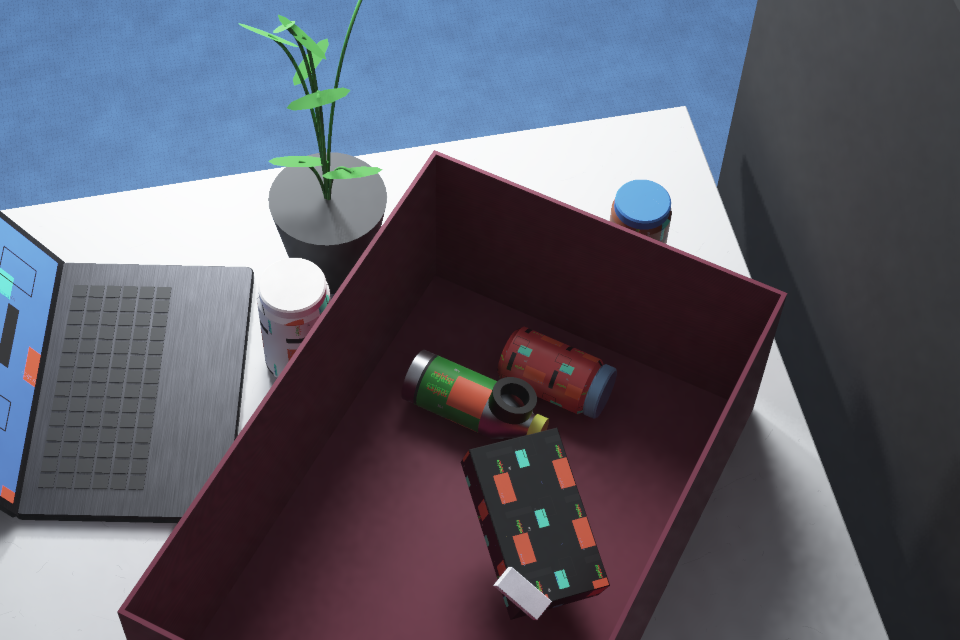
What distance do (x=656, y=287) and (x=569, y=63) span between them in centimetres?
132.5

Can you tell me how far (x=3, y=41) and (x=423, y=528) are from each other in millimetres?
1646

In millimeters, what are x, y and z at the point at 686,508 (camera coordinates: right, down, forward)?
(197, 180, 1653)

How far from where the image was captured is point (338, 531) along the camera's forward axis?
181.4 centimetres

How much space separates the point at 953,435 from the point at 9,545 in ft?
3.17

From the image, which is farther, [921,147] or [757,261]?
[757,261]

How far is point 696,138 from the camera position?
84.18 inches

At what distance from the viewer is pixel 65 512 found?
180.8 cm

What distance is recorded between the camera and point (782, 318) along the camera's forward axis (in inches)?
85.04

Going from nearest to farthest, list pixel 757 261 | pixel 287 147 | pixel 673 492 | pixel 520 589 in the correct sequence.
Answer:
1. pixel 520 589
2. pixel 673 492
3. pixel 757 261
4. pixel 287 147

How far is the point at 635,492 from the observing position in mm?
1849

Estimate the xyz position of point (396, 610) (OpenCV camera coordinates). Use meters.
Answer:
(-0.085, 0.296, 1.764)

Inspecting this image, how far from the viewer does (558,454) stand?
5.677 ft

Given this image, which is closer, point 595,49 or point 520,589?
point 520,589

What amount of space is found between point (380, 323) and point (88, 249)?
0.38m

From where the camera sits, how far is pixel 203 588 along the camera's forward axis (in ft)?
5.55

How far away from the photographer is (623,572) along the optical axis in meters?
1.79

